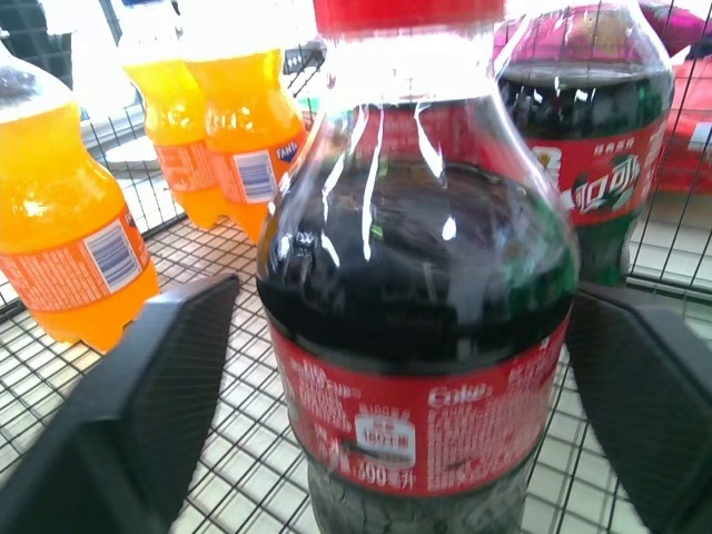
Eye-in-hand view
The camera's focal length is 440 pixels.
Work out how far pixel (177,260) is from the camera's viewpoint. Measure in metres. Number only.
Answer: 0.300
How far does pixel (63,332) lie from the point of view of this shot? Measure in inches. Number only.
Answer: 8.6
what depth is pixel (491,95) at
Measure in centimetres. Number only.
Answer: 7.1
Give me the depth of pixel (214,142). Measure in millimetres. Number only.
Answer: 260
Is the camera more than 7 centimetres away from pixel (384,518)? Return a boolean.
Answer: True
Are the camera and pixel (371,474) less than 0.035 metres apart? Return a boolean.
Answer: False
